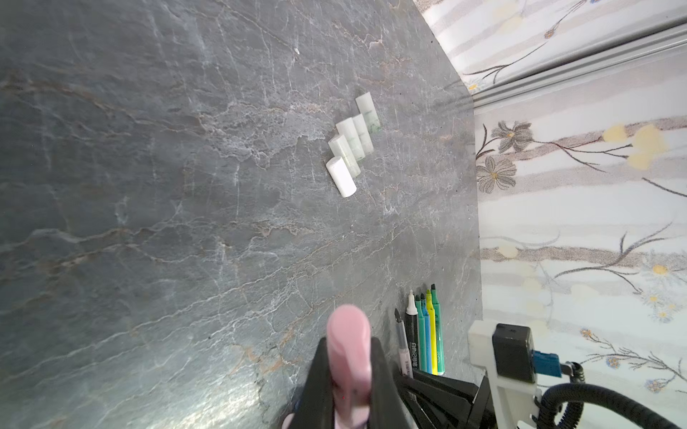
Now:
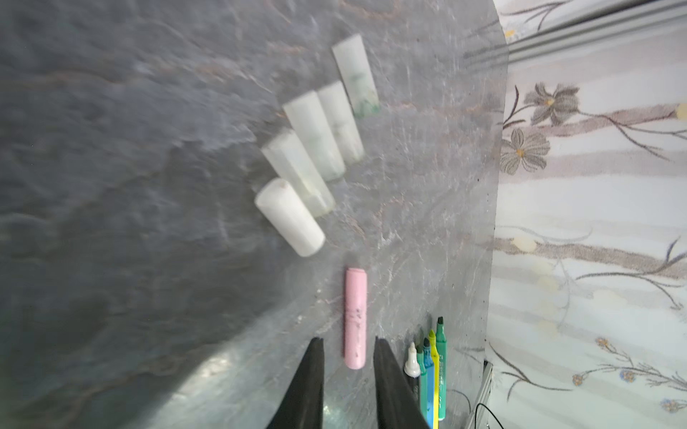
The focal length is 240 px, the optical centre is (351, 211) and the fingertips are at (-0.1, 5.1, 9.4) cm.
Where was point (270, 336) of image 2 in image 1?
[330, 239]
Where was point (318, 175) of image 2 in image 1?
[353, 156]
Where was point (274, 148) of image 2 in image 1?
[333, 141]
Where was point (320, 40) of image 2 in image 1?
[350, 95]
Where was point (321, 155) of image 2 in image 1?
[353, 147]
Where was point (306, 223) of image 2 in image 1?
[348, 178]
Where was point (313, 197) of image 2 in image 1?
[350, 166]
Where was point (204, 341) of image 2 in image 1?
[305, 226]
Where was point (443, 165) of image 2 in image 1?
[425, 173]
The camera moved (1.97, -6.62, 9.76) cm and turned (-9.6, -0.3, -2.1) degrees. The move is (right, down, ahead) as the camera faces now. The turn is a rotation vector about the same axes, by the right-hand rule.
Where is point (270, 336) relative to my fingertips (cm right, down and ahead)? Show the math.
Same point in image 1: (330, 239)
Lens distortion: small
With the camera's turn undone = (330, 239) rotated by (9.6, 0.3, 2.1) degrees = (331, 198)
Disparity in y = 198 - 336 = -138 px
Pixels from centre = 198 - 211 = -13 px
Depth = (focal length * move down - pixels from centre * move ahead) / disparity = (240 * (-6.62) - (-13) * 9.76) / (-138) = (-1588.8 - (-126.88)) / (-138) = -1461.92 / (-138) = 10.6 cm
Right of the camera ~ -3.6 cm
Down from the camera ~ 5.2 cm
From the fingertips = (right, down, depth) - fingertips = (-3.6, 5.2, 10.6) - (-0.1, 5.1, 9.4) = (-3.5, 0.1, 1.2) cm
Would closing now pinch that exact spot? maybe
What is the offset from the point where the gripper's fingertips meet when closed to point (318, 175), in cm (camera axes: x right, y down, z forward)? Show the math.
Same point in image 1: (353, 156)
Lens distortion: small
With the camera's turn undone = (353, 156) rotated by (9.6, 0.3, 2.1) degrees = (357, 112)
Disparity in y = 112 - 175 = -63 px
Pixels from centre = 112 - 211 = -99 px
Depth = (focal length * move down - pixels from centre * move ahead) / disparity = (240 * (-6.62) - (-99) * 9.76) / (-63) = (-1588.8 - (-966.24)) / (-63) = -622.56 / (-63) = 9.9 cm
Right of the camera = (x - centre x) * depth / focal length = (318 - 351) * 9.9 / 240 = -1.4 cm
Down from the camera = (y - centre y) * depth / focal length = (175 - 211) * 9.9 / 240 = -1.5 cm
From the fingertips = (right, down, depth) - fingertips = (-1.4, -1.5, 9.9) - (-0.1, 5.1, 9.4) = (-1.3, -6.6, 0.5) cm
Would closing now pinch that exact spot? no
